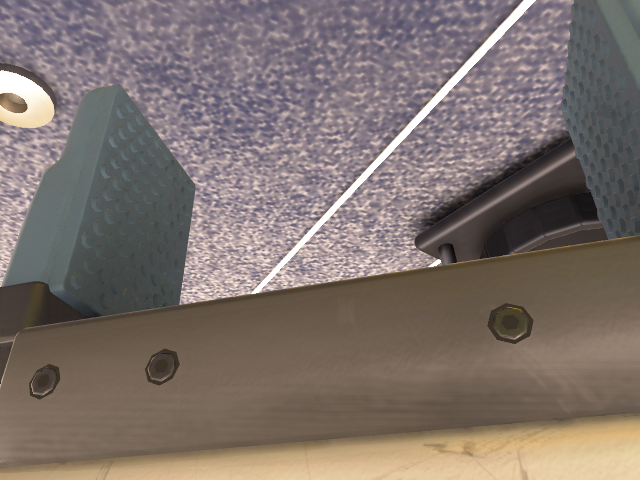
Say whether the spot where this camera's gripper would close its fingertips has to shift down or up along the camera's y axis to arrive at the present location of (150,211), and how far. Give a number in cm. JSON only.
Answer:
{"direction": "down", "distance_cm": 2.6}

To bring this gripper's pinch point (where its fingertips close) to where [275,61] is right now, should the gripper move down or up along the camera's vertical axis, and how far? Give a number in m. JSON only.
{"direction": "up", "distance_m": 0.067}

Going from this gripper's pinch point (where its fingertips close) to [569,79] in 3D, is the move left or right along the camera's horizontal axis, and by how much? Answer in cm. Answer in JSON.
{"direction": "right", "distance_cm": 4.7}

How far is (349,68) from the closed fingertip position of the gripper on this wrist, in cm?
19.7

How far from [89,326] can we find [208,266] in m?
0.418

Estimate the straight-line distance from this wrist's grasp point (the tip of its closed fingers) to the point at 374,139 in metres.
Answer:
0.238

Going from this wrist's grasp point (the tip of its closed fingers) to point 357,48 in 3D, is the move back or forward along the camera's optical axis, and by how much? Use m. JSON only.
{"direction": "forward", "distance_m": 0.175}

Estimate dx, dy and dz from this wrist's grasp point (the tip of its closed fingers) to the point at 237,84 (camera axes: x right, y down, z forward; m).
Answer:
(-0.055, -0.058, 0.195)

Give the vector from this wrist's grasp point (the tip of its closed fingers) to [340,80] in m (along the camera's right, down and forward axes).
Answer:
(0.005, -0.060, 0.193)

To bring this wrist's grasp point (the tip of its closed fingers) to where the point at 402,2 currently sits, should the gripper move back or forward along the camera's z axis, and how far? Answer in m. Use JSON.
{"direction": "forward", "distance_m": 0.153}

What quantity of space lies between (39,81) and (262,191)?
0.158m

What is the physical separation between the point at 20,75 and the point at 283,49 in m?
0.147

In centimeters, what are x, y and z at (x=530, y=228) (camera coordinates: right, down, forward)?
(14.3, -0.8, 37.5)

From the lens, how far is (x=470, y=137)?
361mm

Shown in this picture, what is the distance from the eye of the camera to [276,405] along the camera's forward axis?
6.4 centimetres

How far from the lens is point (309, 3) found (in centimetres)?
27.9

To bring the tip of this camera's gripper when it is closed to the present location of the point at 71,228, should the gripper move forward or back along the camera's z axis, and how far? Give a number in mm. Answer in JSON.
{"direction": "back", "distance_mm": 26}

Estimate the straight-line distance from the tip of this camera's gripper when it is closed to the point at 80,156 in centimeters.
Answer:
5.9

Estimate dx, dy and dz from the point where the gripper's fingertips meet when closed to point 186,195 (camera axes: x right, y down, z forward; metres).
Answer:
(-0.041, 0.021, 0.017)

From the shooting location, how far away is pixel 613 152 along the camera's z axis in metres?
0.099
